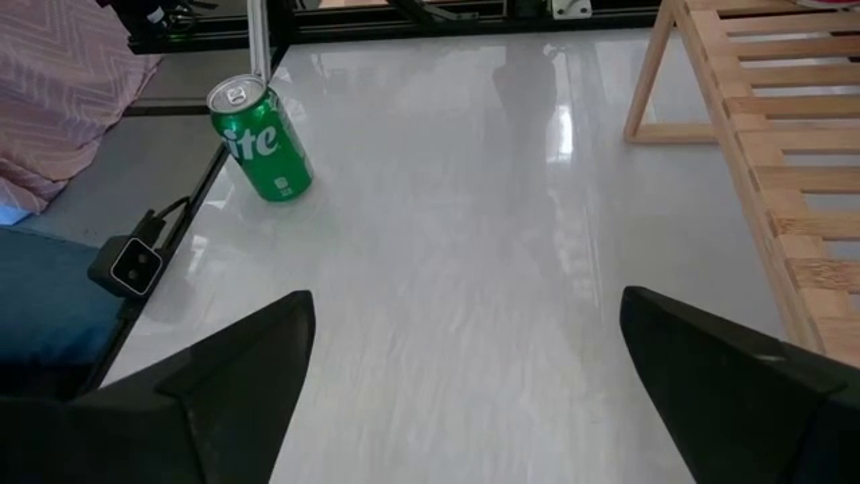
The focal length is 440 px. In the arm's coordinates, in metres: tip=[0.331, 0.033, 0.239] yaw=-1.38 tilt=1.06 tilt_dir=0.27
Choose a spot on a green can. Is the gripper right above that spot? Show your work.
Green can: at (262, 139)
Going straight down, the gripper lands: below the image
Offset right in the image ≈ -0.185 m
Offset up in the image ≈ 0.283 m
Image right, in the arm's axes = (cos(yaw), sin(yaw)) = (cos(-1.38), sin(-1.38)) = (0.190, -0.982)
Image up, in the arm's axes = (-sin(yaw), cos(yaw)) = (0.982, 0.190)
Move = offset right × image right + offset up × image up = -0.185 × (0.190, -0.982) + 0.283 × (0.982, 0.190) = (0.243, 0.235) m
New position = tip + move = (0.331, 0.033) + (0.243, 0.235) = (0.574, 0.268) m
Length of the move = √(0.243² + 0.235²) = 0.338 m
Lined up (within 0.02 m)? 0.338 ≥ 0.02, so no
